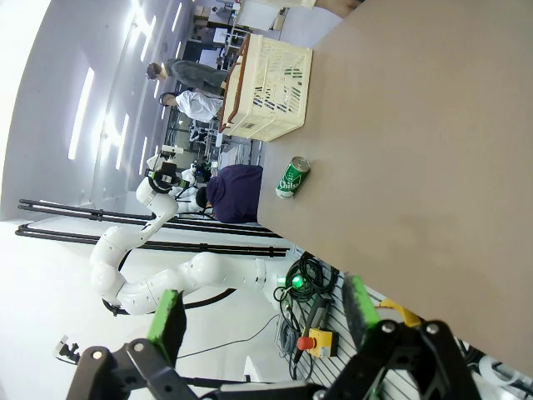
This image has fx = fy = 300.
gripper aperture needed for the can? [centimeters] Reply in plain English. The can is approximately 5.4cm in width.
